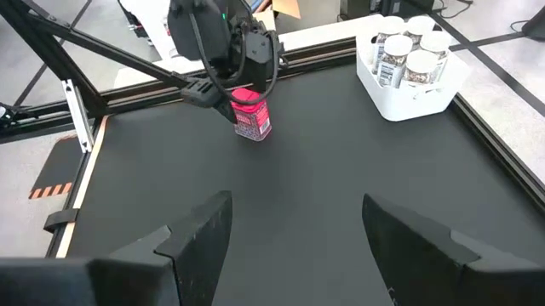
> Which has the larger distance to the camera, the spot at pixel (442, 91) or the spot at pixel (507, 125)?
The spot at pixel (507, 125).
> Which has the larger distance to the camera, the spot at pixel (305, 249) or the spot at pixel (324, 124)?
The spot at pixel (324, 124).
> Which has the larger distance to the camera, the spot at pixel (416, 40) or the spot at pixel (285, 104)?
The spot at pixel (285, 104).
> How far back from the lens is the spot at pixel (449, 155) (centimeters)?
~45 cm.
